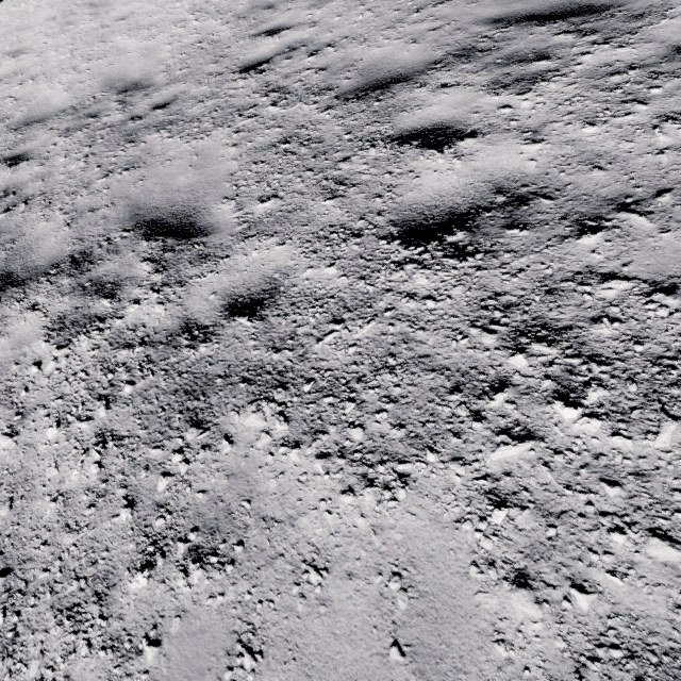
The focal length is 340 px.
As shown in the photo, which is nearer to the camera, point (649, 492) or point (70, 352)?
point (649, 492)

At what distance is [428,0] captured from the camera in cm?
415

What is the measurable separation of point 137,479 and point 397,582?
4.76ft

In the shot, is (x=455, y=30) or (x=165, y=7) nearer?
(x=455, y=30)

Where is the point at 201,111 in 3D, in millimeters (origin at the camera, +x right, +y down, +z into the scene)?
(-1717, -2836, 4211)

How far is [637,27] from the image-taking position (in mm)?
2783

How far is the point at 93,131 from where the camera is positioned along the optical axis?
15.5 feet

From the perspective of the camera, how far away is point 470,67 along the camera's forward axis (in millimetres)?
3145

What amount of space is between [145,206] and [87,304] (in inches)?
46.1

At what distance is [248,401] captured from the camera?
1950 millimetres

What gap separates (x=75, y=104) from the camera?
545 centimetres

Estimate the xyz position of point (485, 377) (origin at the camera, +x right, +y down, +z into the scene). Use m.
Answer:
(0.71, 0.18, 1.67)

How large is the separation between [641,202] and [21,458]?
13.2 ft

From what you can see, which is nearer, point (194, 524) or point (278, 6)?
point (194, 524)

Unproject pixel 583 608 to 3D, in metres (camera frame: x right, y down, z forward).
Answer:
(0.82, 0.91, 1.15)

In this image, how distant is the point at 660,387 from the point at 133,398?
278 centimetres

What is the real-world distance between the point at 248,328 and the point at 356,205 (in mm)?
1247

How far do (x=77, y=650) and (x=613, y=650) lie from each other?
6.88 feet

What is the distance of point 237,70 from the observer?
463 centimetres

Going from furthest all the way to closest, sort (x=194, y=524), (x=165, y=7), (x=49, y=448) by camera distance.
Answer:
(x=165, y=7) → (x=49, y=448) → (x=194, y=524)

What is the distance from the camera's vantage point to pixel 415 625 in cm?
124

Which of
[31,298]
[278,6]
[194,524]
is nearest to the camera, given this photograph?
[194,524]

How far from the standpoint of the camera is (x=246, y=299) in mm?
2371
